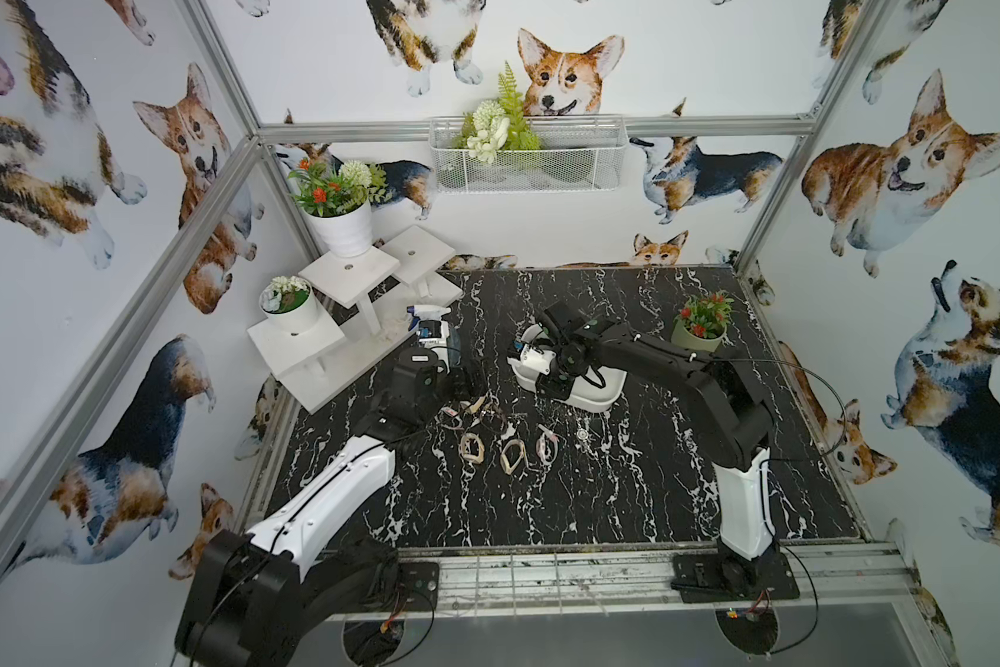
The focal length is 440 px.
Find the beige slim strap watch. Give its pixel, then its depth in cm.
(510, 468), 85.7 cm
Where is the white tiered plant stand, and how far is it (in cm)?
(369, 297), 101.3 cm
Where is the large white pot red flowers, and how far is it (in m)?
(337, 203), 0.861 m
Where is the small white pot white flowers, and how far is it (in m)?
(289, 303), 0.859 m
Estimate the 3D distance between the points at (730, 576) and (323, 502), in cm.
60.3
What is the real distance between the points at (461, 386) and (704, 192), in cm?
79.8
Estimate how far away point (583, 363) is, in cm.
74.5
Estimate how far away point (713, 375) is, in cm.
57.4
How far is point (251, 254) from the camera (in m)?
0.929
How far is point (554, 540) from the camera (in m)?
0.803
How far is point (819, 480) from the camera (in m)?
0.871
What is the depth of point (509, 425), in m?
0.944
